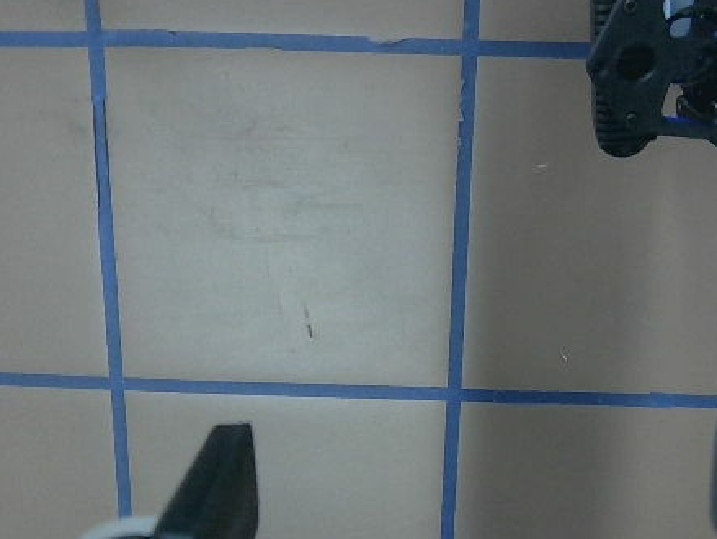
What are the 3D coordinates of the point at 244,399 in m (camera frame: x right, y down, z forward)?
(-0.081, 0.092, 0.556)

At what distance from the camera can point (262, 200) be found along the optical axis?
0.516 meters

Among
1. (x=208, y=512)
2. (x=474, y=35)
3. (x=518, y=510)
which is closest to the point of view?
(x=208, y=512)

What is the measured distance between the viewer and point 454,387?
537 mm

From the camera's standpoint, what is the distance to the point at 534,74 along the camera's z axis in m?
0.475

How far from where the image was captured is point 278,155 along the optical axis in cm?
50.6

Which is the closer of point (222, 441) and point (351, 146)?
point (222, 441)

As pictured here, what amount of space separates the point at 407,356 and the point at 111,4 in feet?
0.982

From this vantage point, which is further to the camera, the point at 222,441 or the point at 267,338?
the point at 267,338

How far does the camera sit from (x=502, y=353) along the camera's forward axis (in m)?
0.527

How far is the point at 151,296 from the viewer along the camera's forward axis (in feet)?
1.776

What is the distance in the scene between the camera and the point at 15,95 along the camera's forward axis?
514 millimetres

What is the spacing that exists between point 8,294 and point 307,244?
0.695 ft

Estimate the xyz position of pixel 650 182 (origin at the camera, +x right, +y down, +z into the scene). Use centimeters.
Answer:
(19.1, -5.7, 48.5)

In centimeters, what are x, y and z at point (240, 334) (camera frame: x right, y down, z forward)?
(-8.1, 4.5, 54.3)

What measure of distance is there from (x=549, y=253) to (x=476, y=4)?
16.9cm

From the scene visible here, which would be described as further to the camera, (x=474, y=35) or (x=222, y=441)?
(x=474, y=35)

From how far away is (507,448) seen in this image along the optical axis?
54.6 centimetres

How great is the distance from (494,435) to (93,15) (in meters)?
0.387

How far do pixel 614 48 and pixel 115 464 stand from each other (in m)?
0.461

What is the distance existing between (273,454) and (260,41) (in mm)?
289

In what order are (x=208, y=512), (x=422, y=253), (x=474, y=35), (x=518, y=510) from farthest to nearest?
(x=518, y=510)
(x=422, y=253)
(x=474, y=35)
(x=208, y=512)

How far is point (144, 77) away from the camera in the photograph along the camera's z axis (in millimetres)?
502
